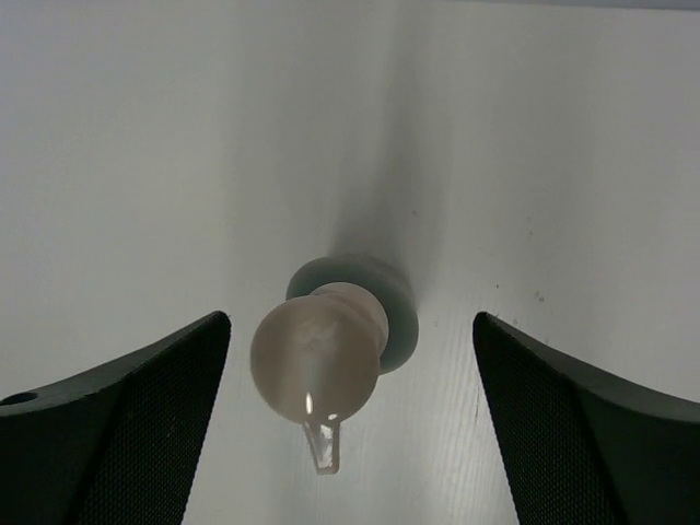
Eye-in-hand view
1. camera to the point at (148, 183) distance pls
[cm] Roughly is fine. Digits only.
38
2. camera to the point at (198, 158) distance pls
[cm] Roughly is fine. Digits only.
37
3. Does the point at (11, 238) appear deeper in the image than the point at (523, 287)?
Yes.
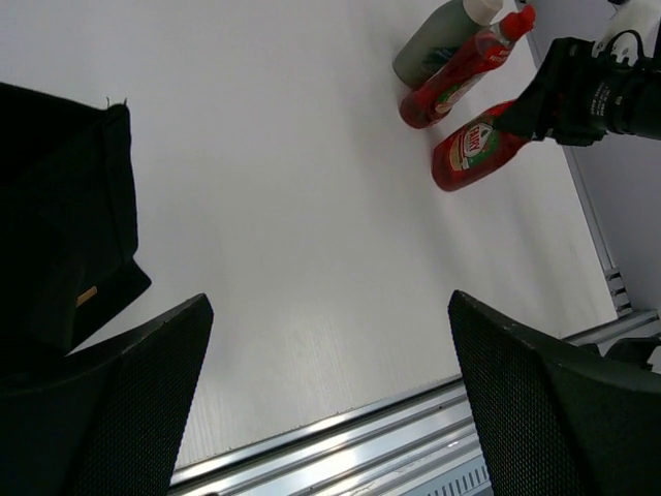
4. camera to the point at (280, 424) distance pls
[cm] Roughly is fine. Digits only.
43
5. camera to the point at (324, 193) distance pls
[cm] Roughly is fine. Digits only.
52
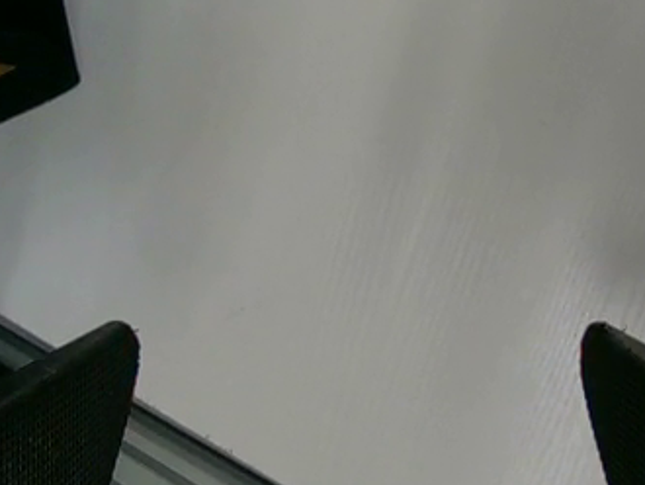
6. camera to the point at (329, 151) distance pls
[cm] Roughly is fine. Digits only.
43
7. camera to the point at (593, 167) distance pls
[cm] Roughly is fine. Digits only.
36
